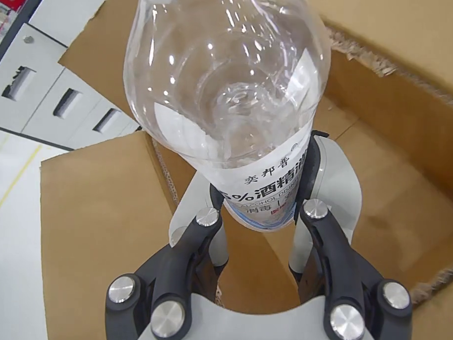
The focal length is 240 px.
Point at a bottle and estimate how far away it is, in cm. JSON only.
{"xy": [228, 62], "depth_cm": 5.9}
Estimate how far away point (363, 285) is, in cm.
7.2
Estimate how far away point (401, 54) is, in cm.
17.0
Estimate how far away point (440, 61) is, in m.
0.15
